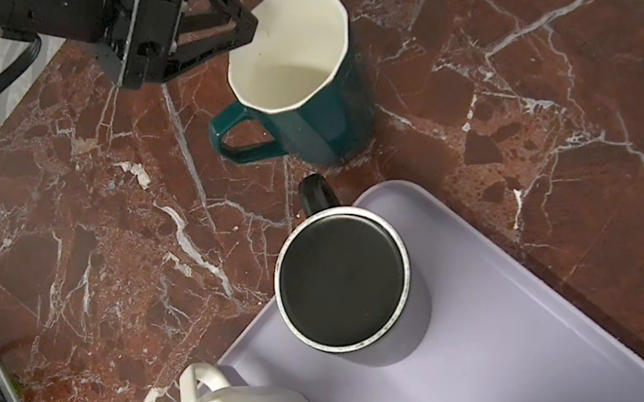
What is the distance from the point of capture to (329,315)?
28.1cm

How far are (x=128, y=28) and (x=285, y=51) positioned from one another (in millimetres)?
125

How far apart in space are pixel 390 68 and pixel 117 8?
0.24 metres

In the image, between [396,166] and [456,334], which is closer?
[456,334]

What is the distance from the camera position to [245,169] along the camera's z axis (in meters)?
0.45

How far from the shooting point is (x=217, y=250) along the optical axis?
433 millimetres

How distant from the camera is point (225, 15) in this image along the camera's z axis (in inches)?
12.61

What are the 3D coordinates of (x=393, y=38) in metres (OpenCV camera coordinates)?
(0.055, -0.123, 0.447)

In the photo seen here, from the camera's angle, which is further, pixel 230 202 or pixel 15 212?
pixel 15 212

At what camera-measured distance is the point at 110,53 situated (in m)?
0.27

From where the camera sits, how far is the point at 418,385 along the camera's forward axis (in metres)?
0.34

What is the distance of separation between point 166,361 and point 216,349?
51 millimetres

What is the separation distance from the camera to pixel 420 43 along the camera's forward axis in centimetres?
43.7

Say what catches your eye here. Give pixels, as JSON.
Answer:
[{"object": "teal mug", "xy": [300, 79]}]

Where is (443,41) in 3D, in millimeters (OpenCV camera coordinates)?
(93, -114, 431)

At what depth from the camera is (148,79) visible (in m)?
0.28

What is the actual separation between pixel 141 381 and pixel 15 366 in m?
0.16

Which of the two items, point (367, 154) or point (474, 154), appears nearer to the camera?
point (474, 154)
